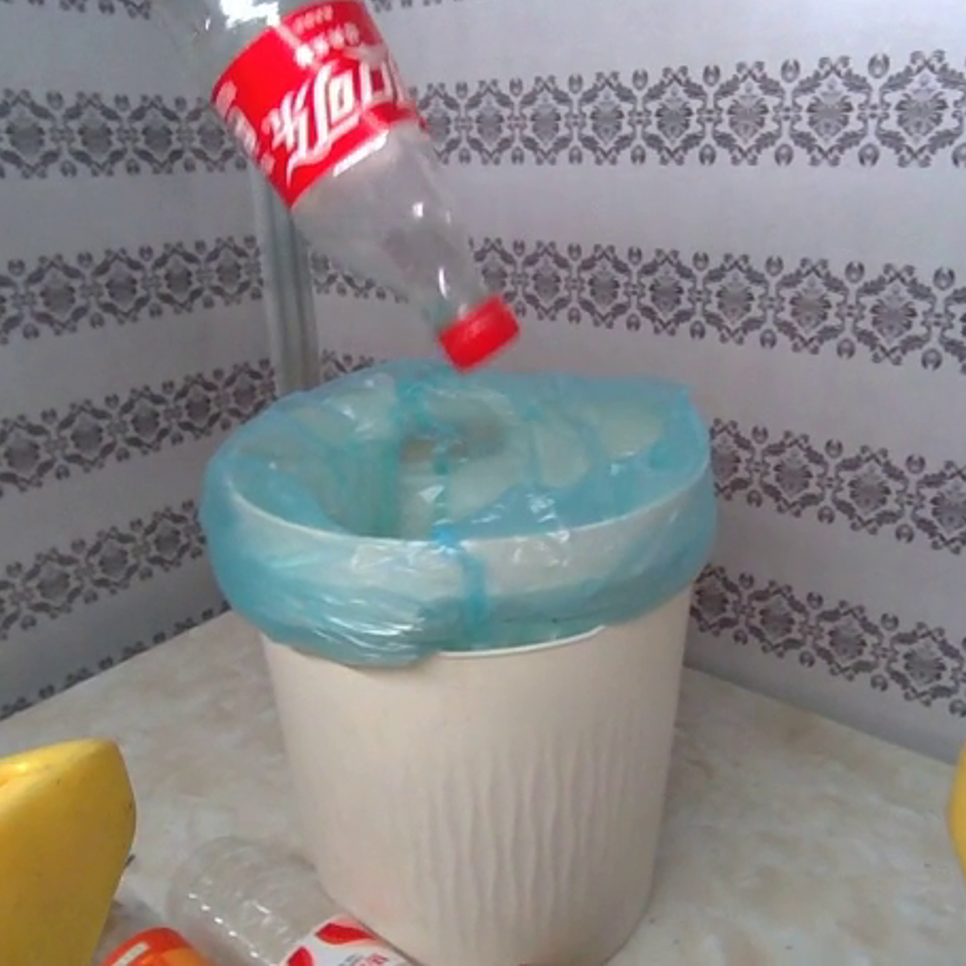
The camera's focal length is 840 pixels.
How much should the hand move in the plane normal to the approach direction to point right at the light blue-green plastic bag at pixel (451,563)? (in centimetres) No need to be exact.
left 3 cm, down 11 cm
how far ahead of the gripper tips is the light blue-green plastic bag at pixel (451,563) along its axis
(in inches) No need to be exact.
9 in
